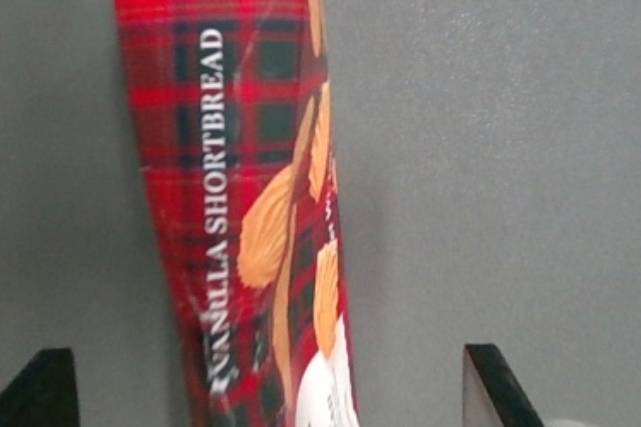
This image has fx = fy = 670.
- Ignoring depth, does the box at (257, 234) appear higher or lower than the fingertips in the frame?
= Higher.
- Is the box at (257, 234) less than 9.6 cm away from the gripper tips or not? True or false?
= True.
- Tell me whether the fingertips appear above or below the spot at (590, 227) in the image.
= Below.
